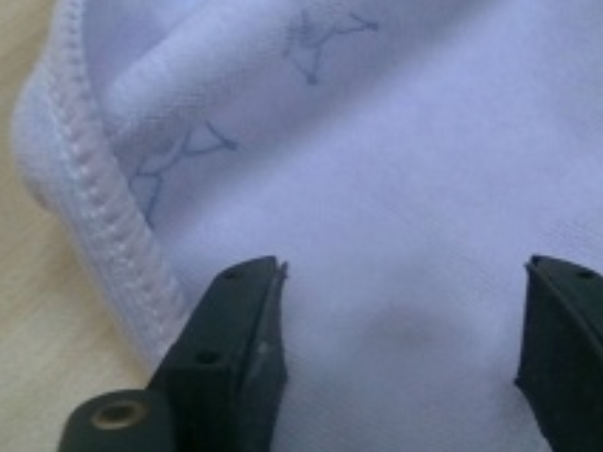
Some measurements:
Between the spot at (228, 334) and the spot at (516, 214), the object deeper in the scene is the spot at (516, 214).
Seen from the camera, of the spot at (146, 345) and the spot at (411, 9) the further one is the spot at (411, 9).
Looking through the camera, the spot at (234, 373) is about 0.069 m away.
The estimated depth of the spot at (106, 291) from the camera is 0.091 m.
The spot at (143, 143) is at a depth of 0.105 m.
